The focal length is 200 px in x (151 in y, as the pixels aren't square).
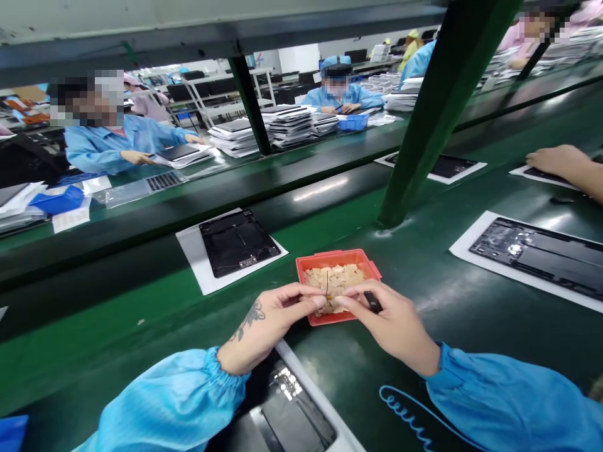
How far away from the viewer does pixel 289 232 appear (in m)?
0.510

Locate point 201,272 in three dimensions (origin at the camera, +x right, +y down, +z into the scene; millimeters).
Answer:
(-224, 137, 439)

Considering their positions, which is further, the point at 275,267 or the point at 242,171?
the point at 242,171

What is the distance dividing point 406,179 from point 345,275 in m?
0.251

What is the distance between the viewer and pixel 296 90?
281.1cm

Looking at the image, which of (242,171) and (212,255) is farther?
(242,171)

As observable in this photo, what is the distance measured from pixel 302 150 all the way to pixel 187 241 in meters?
0.786

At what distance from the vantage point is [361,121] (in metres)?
1.009

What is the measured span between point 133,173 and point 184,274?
113.4 cm

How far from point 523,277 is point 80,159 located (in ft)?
5.025

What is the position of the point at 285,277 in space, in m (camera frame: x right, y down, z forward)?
(-0.033, 0.142, 0.412)

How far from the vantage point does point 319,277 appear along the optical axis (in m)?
0.383

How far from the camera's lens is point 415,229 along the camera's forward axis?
467mm

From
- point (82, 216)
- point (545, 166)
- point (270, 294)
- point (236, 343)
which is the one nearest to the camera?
point (236, 343)

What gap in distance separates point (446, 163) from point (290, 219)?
60.5 cm

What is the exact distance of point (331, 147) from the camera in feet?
3.408

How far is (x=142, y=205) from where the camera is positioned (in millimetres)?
725

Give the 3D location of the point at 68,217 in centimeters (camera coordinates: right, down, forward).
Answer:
(-85.7, -4.1, 69.8)

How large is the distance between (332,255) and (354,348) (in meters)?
0.185

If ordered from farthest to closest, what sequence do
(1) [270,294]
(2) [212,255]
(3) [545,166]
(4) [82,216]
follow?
(4) [82,216] → (3) [545,166] → (2) [212,255] → (1) [270,294]

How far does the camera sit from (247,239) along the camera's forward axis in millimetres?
508

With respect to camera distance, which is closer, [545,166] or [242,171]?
[545,166]

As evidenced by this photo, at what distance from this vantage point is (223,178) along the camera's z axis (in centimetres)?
81.5
